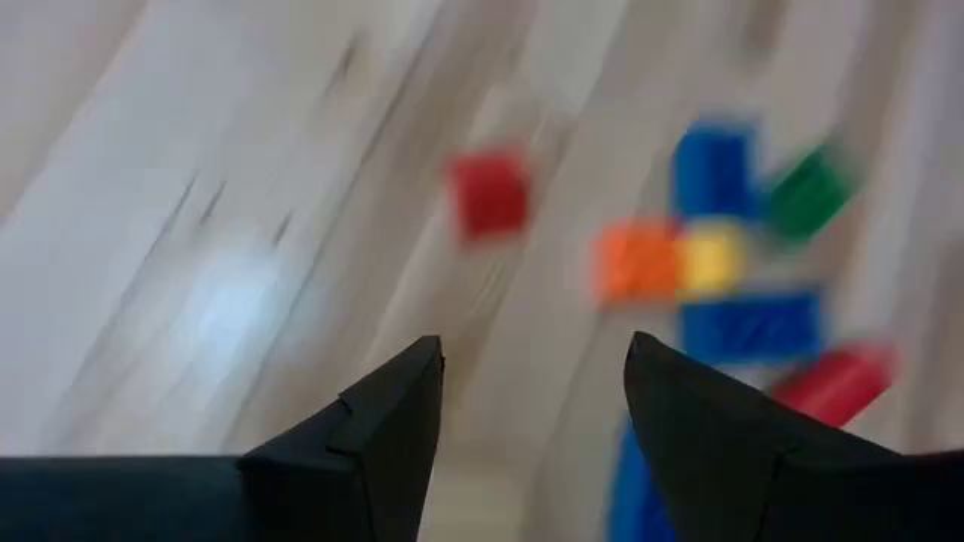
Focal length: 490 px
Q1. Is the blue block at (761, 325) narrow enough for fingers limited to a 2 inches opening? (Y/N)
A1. Y

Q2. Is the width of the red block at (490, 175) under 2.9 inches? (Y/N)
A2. Y

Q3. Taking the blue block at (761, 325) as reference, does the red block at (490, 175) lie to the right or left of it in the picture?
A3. left

